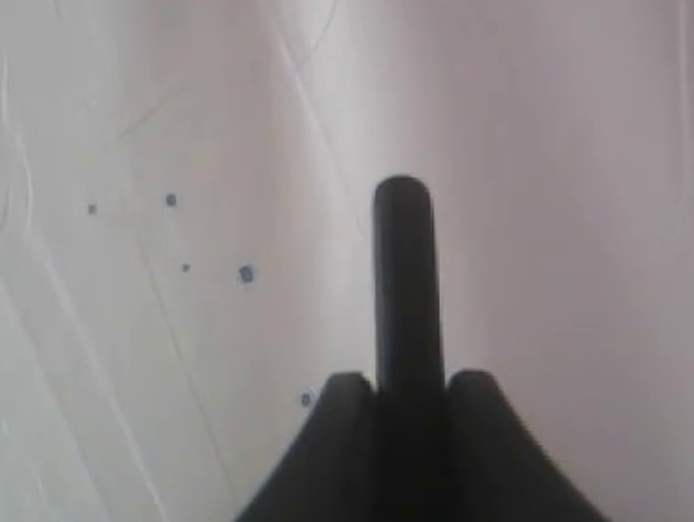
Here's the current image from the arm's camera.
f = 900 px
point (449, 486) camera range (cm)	10.6
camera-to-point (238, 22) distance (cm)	49.4
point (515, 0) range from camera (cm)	41.4
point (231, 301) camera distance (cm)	54.1
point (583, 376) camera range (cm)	43.9
